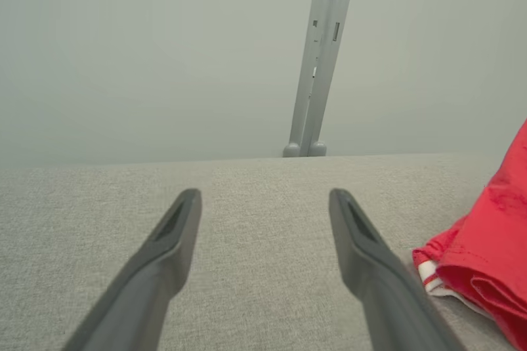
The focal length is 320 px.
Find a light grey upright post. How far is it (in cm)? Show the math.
Position in the image: (314, 53)
Opposite edges: (303, 53), (337, 59)
Size in the image = sqrt((337 - 303)**2 + (59 - 53)**2) = 35 px
True size ~ 7.5 cm
Distance from the camera = focal length * true size / size in the image = 320 * 7.5 / 35 = 68.6 cm
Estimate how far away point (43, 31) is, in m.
0.517
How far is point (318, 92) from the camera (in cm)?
70.0
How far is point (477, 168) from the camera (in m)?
0.436
